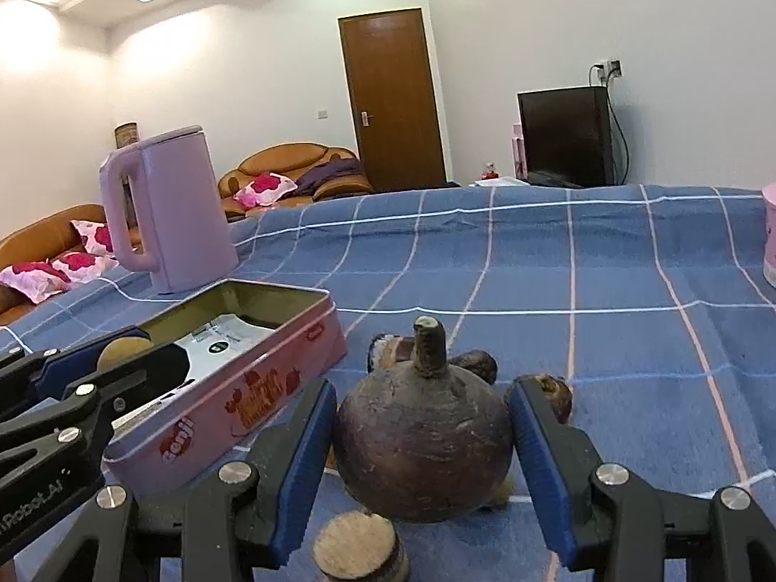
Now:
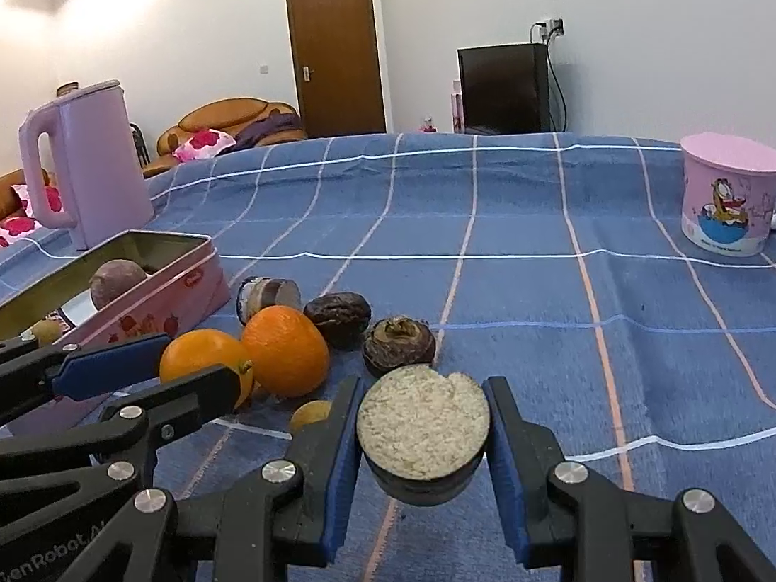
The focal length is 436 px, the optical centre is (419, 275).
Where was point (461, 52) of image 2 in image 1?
[521, 96]
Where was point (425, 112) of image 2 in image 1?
[486, 157]
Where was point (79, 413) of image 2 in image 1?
[197, 467]
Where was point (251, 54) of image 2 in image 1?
[308, 99]
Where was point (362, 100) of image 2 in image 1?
[421, 144]
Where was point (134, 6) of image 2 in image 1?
[190, 50]
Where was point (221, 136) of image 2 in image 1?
[282, 180]
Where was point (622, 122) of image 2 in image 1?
[684, 162]
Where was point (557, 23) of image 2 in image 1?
[615, 64]
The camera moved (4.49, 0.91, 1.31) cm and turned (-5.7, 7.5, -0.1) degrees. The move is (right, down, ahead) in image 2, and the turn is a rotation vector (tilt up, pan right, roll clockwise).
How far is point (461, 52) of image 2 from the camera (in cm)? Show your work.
Match in image 1: (521, 96)
Lens distortion: too large to triangulate
Estimated depth ≈ 198.5 cm
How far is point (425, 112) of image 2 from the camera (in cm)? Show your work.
Match in image 1: (486, 157)
Lens distortion: too large to triangulate
Estimated depth ≈ 330.8 cm
